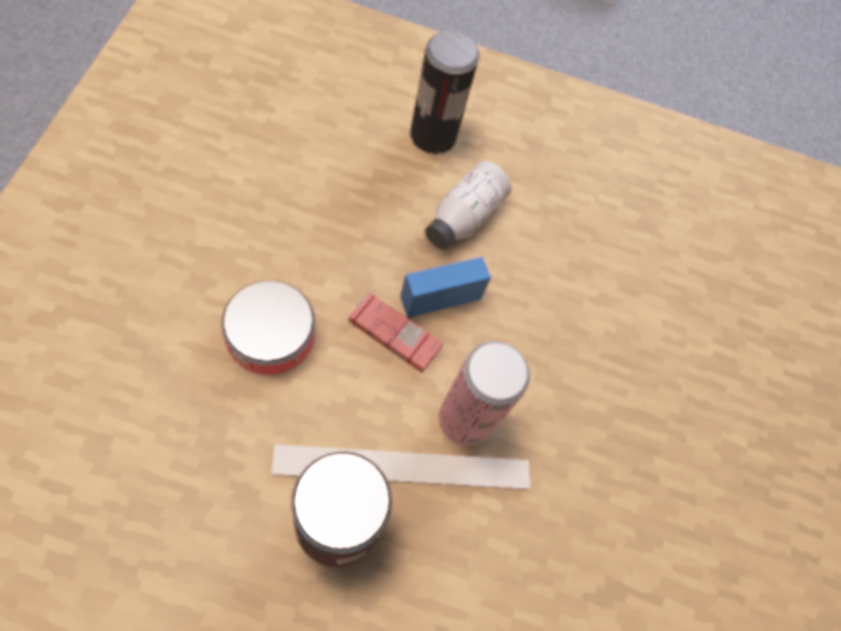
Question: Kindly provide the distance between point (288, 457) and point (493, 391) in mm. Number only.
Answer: 204

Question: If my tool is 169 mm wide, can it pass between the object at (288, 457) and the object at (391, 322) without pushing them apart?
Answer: no

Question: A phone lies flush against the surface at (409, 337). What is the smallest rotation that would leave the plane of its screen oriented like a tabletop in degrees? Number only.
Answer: 0

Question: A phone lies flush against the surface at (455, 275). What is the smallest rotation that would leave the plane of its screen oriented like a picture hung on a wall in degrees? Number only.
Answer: 89

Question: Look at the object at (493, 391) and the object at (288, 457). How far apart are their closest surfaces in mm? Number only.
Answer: 10

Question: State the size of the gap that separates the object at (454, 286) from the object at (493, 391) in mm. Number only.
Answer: 87

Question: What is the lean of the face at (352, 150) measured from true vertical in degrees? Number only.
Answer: 90

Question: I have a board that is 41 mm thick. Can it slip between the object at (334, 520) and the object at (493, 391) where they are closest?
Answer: yes

